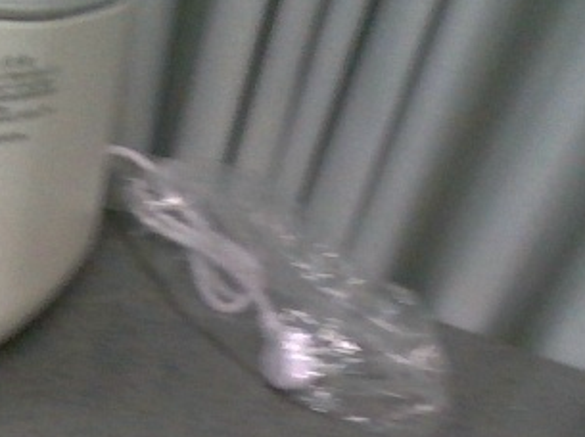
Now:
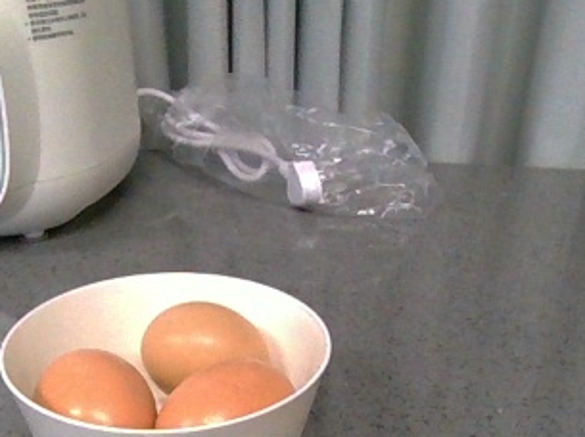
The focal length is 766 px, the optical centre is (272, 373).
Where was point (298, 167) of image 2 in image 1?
[282, 336]
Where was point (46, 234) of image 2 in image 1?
out of view
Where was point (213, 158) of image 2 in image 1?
[183, 263]
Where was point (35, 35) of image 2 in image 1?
out of view
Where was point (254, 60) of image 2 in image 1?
[265, 151]
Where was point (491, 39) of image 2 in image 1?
[550, 208]
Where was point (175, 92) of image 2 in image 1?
[157, 159]
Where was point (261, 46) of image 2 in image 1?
[278, 138]
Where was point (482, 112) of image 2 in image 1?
[512, 281]
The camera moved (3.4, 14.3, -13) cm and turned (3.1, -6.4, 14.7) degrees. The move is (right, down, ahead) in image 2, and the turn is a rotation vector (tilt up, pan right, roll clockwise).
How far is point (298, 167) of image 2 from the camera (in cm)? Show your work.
Same point in image 1: (282, 336)
Lens distortion: small
Corrected for the turn = (282, 336) rotated by (-3.1, 6.4, -14.7) degrees = (363, 365)
Parallax in y = 365 − 167 = 198 px
Pixels from centre = 365 − 373 = -8 px
Depth = (focal length × move down − pixels from centre × move ahead) / parallax = (766 × 14.3 − (-8) × (-13)) / 198 = (10953.8 − 104) / 198 = 10849.8 / 198 = 54.8 cm
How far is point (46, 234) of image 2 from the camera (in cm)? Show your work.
Same point in image 1: out of view, so can't triangulate
Depth ≈ 49.8 cm
